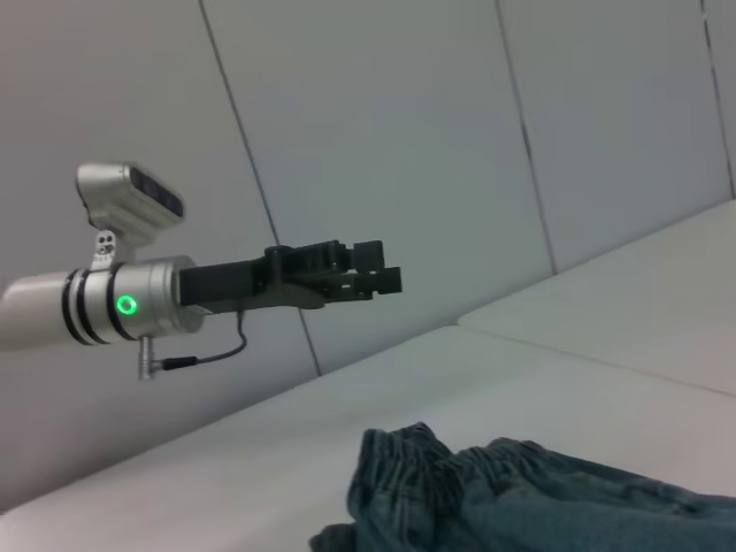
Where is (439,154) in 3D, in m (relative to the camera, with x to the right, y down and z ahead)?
(0.086, -0.162, 0.917)

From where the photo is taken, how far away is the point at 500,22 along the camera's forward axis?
0.930 meters

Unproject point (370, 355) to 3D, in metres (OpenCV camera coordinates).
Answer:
(-0.005, 0.102, 0.912)

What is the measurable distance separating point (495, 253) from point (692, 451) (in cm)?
49.8

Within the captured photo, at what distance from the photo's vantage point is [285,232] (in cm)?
84.8

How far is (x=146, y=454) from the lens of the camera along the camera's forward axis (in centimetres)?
77.8

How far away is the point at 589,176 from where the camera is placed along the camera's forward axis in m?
1.015

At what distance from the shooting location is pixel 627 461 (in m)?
0.509

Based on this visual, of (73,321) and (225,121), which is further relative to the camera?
(225,121)

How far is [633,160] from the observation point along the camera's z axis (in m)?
1.042

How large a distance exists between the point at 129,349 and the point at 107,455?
124 mm

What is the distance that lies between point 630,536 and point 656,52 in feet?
2.743

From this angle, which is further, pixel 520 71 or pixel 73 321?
pixel 520 71

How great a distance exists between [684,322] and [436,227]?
0.333 metres

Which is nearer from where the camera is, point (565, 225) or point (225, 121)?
point (225, 121)

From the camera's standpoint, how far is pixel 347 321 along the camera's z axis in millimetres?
893

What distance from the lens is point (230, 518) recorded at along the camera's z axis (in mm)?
591
